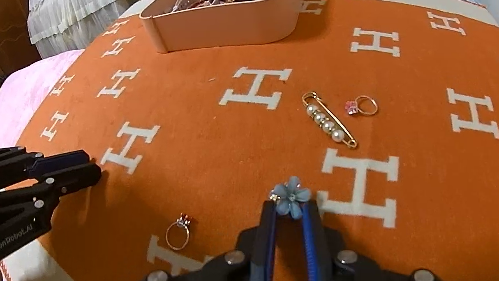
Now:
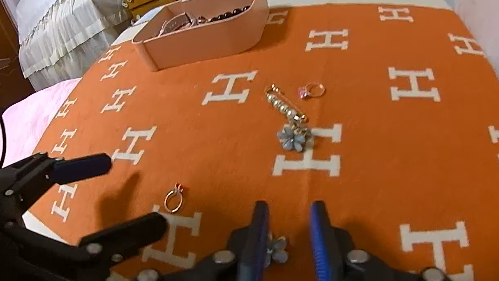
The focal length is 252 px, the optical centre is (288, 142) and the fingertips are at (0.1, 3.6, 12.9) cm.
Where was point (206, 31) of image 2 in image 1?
[229, 11]
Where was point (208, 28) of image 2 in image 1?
[232, 8]
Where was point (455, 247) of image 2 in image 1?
out of view
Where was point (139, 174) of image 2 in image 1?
[133, 188]
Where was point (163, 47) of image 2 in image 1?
[176, 25]
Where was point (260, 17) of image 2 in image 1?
[294, 3]
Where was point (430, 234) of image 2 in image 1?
out of view
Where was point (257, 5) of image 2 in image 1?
out of view
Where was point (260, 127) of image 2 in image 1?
[296, 147]
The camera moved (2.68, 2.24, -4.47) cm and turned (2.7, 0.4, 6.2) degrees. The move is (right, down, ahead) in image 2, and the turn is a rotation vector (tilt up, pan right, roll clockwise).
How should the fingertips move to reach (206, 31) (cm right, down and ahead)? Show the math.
Same point in image 1: (229, 11)
Lens distortion: too large to triangulate
Depth: about 24.9 cm
Right of the camera: about -9.2 cm
Down from the camera: about -12.4 cm
Offset = (right, down, depth) - fingertips = (-9.2, -12.4, 24.9) - (0.1, 3.6, 12.9) = (-9.3, -16.0, 12.0) cm
Is that point where the fingertips would close? no
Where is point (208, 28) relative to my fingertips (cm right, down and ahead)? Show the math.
Same point in image 1: (232, 8)
Lens distortion: too large to triangulate
Depth: about 24.7 cm
Right of the camera: about -8.9 cm
Down from the camera: about -12.6 cm
Offset = (right, down, depth) - fingertips = (-8.9, -12.6, 24.7) - (0.1, 3.6, 12.9) = (-9.0, -16.2, 11.8) cm
Is that point where the fingertips would close? no
